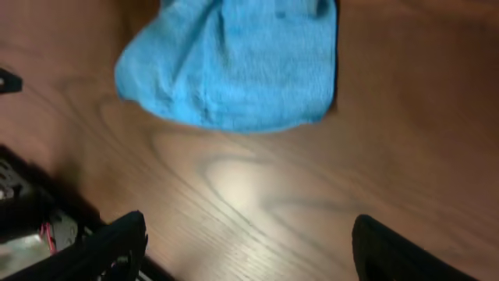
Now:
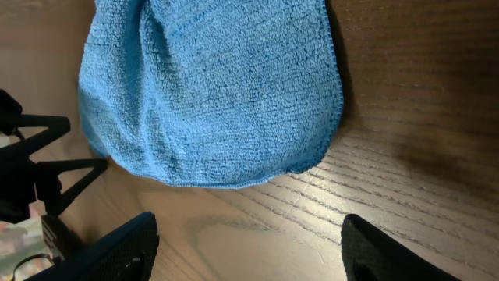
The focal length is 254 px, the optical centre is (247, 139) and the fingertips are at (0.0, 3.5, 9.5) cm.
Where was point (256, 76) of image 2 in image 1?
[287, 73]
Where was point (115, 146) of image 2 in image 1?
[152, 91]
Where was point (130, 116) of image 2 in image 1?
[173, 73]
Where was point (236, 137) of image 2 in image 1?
[262, 104]
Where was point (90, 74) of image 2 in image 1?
[157, 32]
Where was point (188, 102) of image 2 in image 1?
[234, 75]
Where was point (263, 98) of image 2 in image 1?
[289, 86]
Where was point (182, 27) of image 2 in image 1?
[241, 28]
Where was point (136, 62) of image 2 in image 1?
[195, 36]
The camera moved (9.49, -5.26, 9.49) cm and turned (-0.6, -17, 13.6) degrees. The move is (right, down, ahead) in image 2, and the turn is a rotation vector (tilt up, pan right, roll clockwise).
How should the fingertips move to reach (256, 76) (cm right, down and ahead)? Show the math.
In image 1: (287, 73)
Lens distortion: small
With the camera's turn undone = (287, 73) rotated by (0.6, 17, -13.6) degrees = (351, 47)
Parallax in x = 351 - 256 = 95 px
Pixels from centre = 351 - 247 = 104 px
Depth = (focal length * move right - pixels from centre * move ahead) / parallax = (254 * 9.49 - 104 * 9.49) / 95 = (2410.46 - 986.96) / 95 = 1423.5 / 95 = 15.0 cm
Right of the camera = (x - centre x) * depth / focal length = (256 - 247) * 15.0 / 254 = 0.5 cm
Down from the camera = (y - centre y) * depth / focal length = (76 - 139) * 15.0 / 254 = -3.7 cm
Offset = (right, down, depth) - fingertips = (0.5, -3.7, 15.0) - (0.0, 3.5, 9.5) = (0.5, -7.2, 5.5) cm
Would the fingertips close on that exact spot? no
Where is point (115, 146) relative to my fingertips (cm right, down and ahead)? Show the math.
In image 1: (152, 91)
Lens distortion: small
With the camera's turn undone = (152, 91) rotated by (0.6, 17, -13.6) degrees = (223, 105)
Parallax in x = 223 - 115 = 108 px
Pixels from centre = 223 - 247 = -24 px
Depth = (focal length * move right - pixels from centre * move ahead) / parallax = (254 * 9.49 - (-24) * 9.49) / 108 = (2410.46 - (-227.76)) / 108 = 2638.22 / 108 = 24.4 cm
Right of the camera = (x - centre x) * depth / focal length = (115 - 247) * 24.4 / 254 = -12.7 cm
Down from the camera = (y - centre y) * depth / focal length = (146 - 139) * 24.4 / 254 = 0.7 cm
Offset = (right, down, depth) - fingertips = (-12.7, 0.7, 24.4) - (0.0, 3.5, 9.5) = (-12.7, -2.8, 14.9) cm
Would the fingertips close on that exact spot? no
